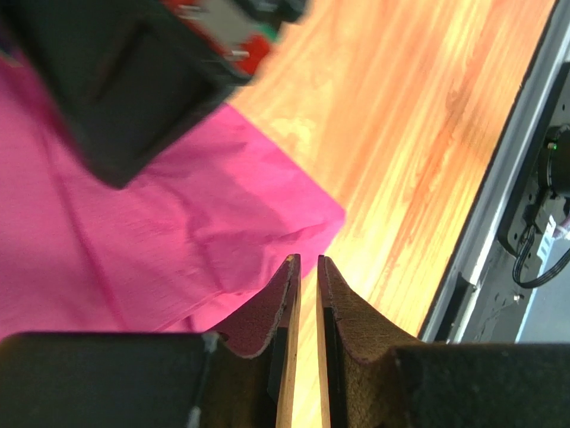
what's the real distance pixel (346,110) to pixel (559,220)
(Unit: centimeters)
31.5 centimeters
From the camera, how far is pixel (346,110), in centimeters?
20.9 centimeters
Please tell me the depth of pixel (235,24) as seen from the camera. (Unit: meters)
0.068 meters
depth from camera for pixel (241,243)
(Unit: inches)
7.1 inches
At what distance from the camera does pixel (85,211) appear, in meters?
0.144 meters
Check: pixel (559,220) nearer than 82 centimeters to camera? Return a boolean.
True
